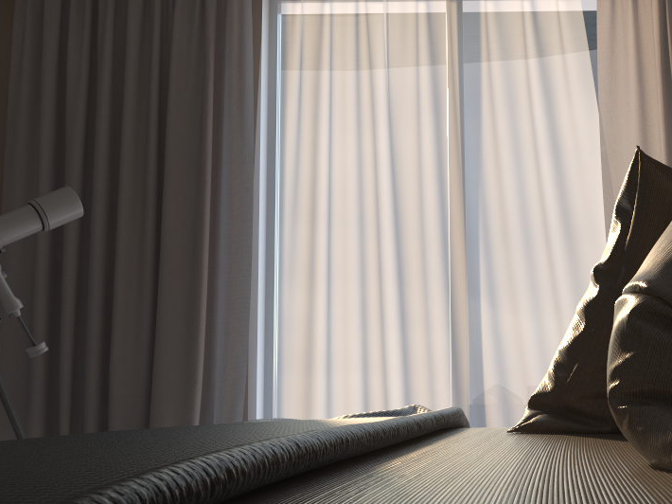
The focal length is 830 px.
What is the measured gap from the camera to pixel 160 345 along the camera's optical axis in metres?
3.31

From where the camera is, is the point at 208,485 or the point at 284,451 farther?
the point at 284,451

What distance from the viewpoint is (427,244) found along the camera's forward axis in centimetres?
346

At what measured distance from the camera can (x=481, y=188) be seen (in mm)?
3443

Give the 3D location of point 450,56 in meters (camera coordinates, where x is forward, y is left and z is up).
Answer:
(3.51, -0.48, 0.82)

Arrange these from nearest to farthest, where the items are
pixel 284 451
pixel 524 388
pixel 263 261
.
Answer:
pixel 284 451, pixel 524 388, pixel 263 261

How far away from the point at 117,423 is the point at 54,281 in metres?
0.68

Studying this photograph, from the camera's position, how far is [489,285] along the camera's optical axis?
11.1 ft

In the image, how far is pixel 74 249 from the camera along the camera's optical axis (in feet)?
11.4

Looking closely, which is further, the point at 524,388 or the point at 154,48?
the point at 154,48

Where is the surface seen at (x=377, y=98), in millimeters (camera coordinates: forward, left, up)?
(3594, -180, 657)

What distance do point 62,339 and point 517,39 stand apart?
7.27 ft

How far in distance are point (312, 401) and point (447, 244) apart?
0.84m

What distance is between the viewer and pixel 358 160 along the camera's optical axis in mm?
3499

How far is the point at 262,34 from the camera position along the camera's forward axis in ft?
11.9

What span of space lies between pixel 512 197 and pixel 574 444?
2565mm

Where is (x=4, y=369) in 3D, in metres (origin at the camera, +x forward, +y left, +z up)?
(3.48, 1.31, -0.47)

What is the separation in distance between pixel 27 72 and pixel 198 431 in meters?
3.01

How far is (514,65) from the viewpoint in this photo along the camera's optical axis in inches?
137

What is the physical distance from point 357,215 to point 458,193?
429mm

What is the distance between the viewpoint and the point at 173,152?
3.50 metres

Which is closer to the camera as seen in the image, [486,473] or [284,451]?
[284,451]

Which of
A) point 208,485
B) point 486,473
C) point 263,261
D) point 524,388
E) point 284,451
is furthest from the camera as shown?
point 263,261
